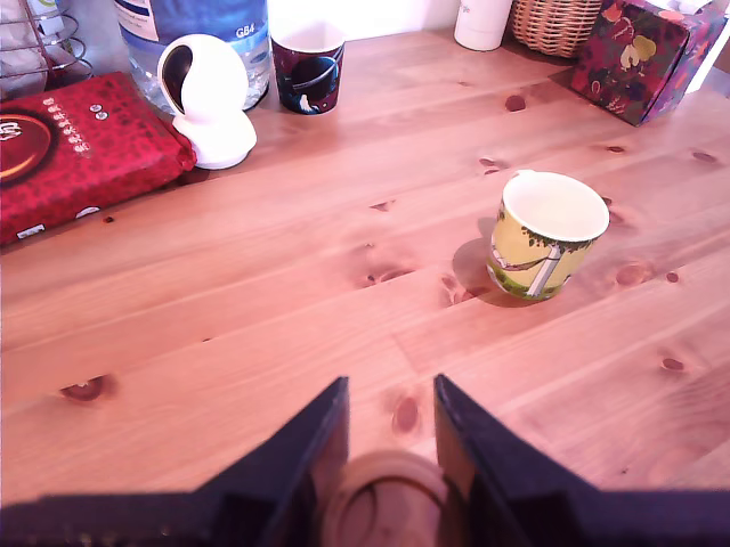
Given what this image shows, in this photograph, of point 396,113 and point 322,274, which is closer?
point 322,274

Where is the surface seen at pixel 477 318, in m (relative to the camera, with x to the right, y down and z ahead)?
(0.091, 0.034, 0.430)

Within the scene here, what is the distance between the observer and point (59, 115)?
0.486 m

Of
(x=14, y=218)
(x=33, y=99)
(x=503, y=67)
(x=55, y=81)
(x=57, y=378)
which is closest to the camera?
(x=57, y=378)

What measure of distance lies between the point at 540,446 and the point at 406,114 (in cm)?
41.8

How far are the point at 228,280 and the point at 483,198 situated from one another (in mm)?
270

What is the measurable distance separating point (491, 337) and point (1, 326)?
0.377m

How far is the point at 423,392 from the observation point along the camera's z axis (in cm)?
38.1

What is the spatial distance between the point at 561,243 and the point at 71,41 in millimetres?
554

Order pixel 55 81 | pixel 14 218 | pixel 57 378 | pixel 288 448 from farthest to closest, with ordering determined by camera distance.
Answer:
pixel 55 81, pixel 14 218, pixel 57 378, pixel 288 448

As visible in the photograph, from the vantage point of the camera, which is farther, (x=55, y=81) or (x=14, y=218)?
(x=55, y=81)

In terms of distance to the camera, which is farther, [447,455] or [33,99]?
[33,99]

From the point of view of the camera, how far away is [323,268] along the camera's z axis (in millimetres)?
453

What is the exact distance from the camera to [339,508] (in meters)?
0.087

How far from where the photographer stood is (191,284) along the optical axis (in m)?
0.430

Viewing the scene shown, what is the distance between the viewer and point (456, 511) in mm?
91

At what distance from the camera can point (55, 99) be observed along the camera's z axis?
499mm

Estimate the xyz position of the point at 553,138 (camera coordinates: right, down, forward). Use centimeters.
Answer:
(22.1, -16.7, 61.6)

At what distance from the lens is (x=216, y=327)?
40.3cm

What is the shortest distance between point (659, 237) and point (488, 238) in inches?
6.89

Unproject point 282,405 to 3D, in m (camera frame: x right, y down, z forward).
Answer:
(-0.061, 0.090, 0.366)

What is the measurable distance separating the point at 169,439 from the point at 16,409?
0.106 meters

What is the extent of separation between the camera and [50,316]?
15.65 inches
